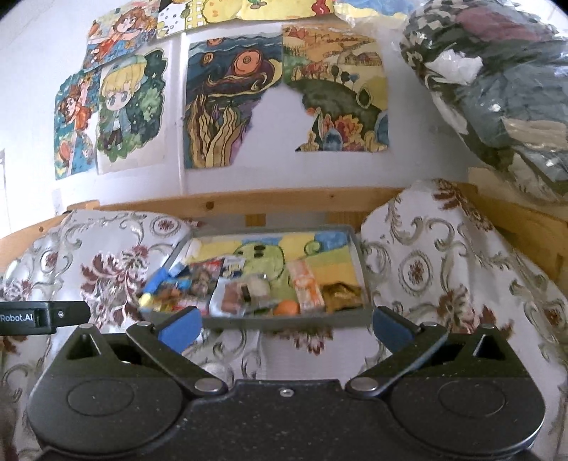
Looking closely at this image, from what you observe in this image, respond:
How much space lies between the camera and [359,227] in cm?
60.6

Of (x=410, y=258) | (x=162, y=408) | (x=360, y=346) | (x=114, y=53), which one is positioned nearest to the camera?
(x=162, y=408)

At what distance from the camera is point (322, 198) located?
594 mm

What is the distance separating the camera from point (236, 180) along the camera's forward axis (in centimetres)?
65.5

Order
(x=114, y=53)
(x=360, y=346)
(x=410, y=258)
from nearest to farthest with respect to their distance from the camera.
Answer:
(x=360, y=346)
(x=410, y=258)
(x=114, y=53)

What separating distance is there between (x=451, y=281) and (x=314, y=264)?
251 millimetres

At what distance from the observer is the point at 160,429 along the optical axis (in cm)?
3.8

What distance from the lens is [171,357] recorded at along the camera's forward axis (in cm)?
6.6

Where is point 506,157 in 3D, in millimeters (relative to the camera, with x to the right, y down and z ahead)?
(386, -154, 329)

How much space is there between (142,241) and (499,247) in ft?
2.125

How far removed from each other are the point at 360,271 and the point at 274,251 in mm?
185

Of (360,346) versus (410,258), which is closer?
(360,346)

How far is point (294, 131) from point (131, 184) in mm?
482

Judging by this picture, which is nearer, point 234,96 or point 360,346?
point 360,346

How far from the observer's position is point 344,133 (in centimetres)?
61.2

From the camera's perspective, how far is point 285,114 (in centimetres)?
60.4

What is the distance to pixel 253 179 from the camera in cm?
65.4

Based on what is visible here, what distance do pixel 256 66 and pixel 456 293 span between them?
657mm

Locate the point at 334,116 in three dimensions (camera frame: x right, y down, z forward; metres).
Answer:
(0.117, -0.318, 0.601)

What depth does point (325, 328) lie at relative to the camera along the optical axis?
35.2 centimetres

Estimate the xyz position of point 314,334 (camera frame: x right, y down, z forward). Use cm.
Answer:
(3.7, 12.3, 34.7)

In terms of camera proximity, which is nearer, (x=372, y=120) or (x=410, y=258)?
(x=410, y=258)

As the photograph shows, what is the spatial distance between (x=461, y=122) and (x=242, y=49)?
0.556m
